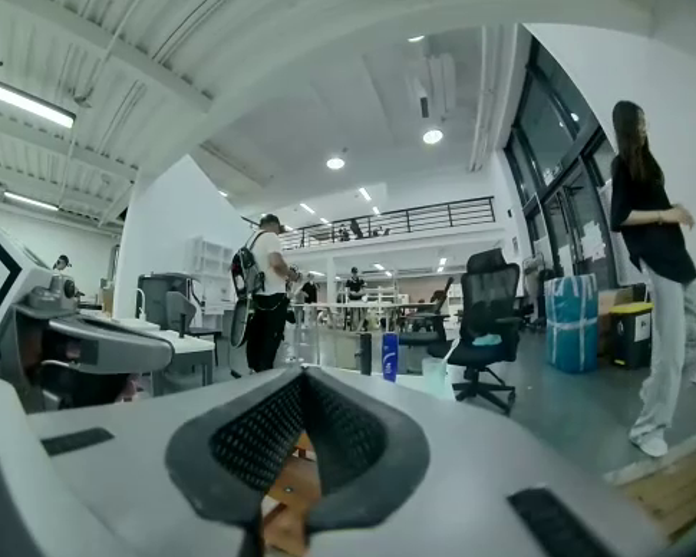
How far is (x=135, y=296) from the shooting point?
1811mm

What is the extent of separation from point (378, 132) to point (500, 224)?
4.08 meters

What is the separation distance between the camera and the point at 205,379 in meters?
1.07

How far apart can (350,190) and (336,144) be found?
1.59 meters

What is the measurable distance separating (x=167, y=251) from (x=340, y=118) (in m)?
5.06

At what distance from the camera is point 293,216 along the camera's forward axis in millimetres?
8000

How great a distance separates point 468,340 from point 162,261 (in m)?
3.87

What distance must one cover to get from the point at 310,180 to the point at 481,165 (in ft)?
17.87

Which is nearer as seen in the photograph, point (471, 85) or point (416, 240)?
point (471, 85)

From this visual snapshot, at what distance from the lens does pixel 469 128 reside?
472.7cm

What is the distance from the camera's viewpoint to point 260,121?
14.754 ft

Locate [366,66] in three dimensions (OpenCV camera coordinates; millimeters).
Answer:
(575, -4325, 3351)

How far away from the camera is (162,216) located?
251.9 centimetres

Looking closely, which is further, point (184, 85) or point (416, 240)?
point (416, 240)

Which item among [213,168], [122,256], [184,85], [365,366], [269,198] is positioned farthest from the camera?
[269,198]

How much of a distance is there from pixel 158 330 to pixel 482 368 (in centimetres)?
243.8

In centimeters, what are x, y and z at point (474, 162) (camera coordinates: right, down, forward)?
(371.7, -317.1, 541.9)

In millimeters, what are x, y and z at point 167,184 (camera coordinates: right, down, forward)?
(-2890, -1502, 2560)

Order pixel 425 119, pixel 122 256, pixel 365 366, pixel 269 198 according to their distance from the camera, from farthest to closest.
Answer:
pixel 269 198, pixel 425 119, pixel 122 256, pixel 365 366

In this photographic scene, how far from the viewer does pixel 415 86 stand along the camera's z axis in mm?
3416

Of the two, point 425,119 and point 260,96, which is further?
point 425,119

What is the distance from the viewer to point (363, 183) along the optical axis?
6.66 metres

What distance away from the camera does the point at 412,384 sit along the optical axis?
72.3 centimetres
